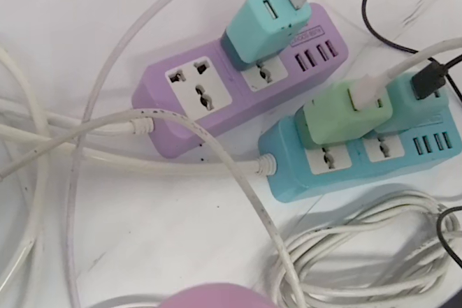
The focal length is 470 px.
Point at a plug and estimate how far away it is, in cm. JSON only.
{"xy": [268, 22], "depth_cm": 26.9}
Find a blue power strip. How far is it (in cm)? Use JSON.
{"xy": [324, 170], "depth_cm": 30.7}
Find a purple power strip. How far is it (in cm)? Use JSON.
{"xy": [194, 85], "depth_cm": 29.0}
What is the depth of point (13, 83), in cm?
27.9
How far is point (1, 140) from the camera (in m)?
0.267
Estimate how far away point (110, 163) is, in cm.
27.9
